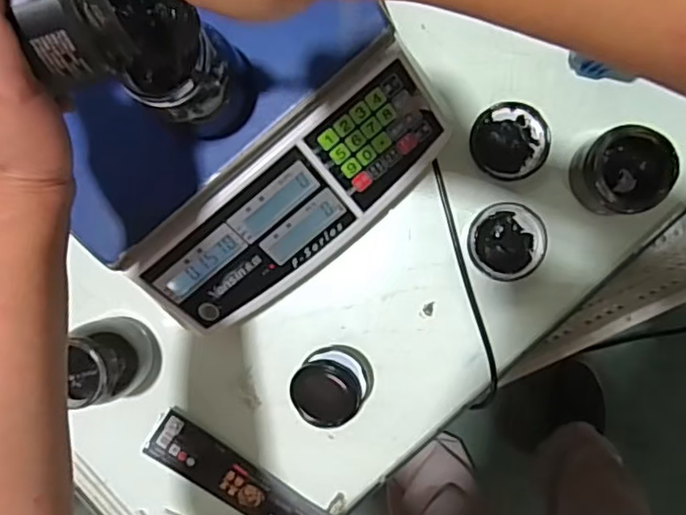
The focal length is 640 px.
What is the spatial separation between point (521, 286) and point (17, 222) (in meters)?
0.401

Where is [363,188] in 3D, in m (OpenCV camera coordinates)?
(0.016, -0.054, 0.495)

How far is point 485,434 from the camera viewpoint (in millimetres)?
1148

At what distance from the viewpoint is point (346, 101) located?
45.3 centimetres

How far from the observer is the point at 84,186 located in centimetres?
42.5

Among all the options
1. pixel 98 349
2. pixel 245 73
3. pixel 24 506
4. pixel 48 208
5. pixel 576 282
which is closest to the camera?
pixel 24 506

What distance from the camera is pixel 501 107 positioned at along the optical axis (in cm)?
53.0

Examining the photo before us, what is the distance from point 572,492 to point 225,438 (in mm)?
621

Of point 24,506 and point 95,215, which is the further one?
point 95,215

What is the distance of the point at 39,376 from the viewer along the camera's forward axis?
0.889 feet

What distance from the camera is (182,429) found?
1.831 feet

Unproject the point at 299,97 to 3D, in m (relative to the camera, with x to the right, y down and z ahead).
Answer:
(-0.030, -0.110, 0.436)

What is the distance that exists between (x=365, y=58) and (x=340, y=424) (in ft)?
1.025

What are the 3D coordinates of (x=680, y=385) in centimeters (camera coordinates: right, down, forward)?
(60.4, 22.9, 113.6)

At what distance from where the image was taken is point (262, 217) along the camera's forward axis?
0.481 m

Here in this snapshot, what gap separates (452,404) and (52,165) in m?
0.386

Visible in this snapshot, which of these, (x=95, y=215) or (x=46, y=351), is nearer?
(x=46, y=351)

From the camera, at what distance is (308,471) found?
1.836ft

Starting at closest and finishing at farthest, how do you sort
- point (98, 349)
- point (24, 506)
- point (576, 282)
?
1. point (24, 506)
2. point (98, 349)
3. point (576, 282)

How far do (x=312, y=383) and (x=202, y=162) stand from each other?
8.11 inches

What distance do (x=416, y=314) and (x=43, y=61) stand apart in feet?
1.201

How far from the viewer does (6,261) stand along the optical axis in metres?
0.274

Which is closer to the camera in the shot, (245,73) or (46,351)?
(46,351)
